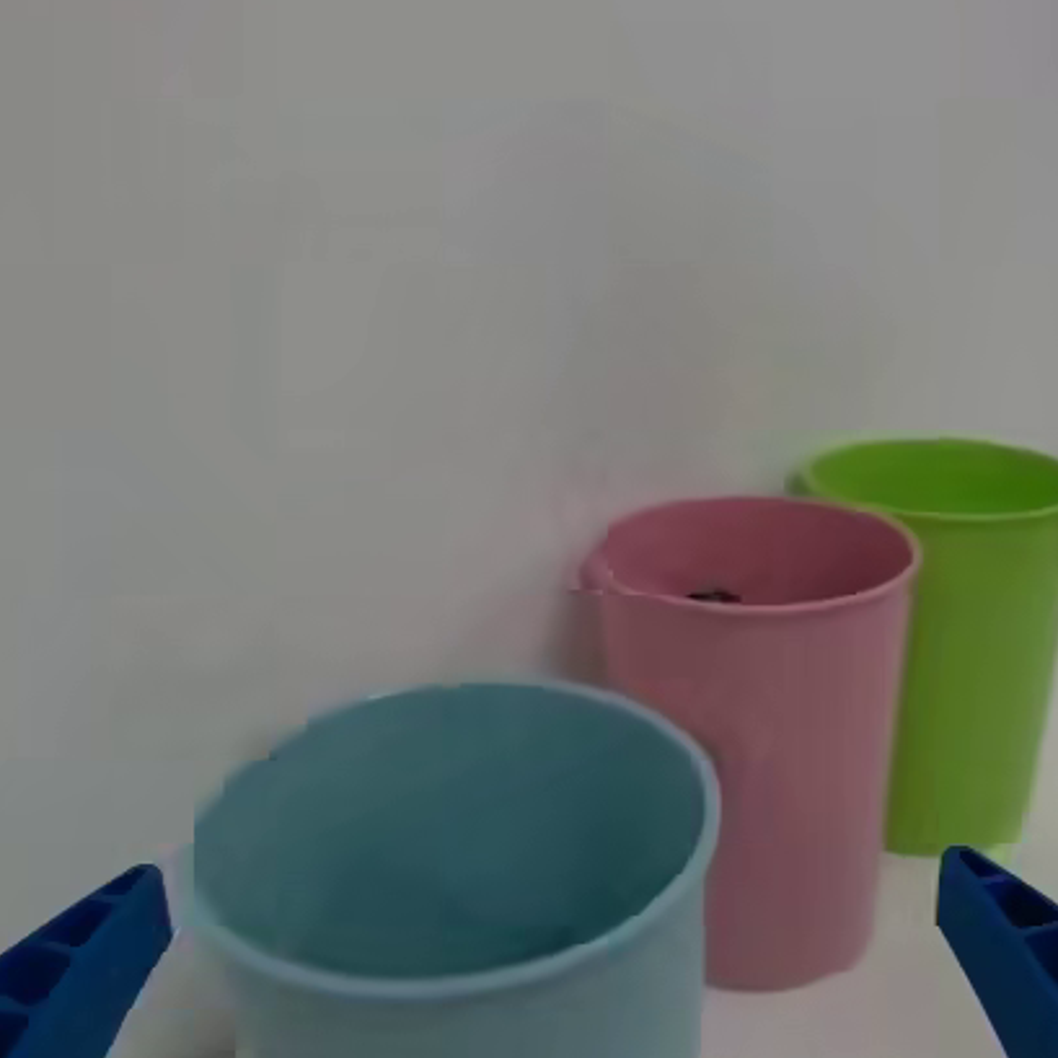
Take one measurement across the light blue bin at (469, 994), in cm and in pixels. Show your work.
Physical size: about 13.7 cm
Edge pixels: (249, 1052), (697, 1052)
Size in pixels = 697 - 249 = 448 px
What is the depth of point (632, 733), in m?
0.36
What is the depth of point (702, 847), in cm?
29.1
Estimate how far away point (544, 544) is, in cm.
54.4
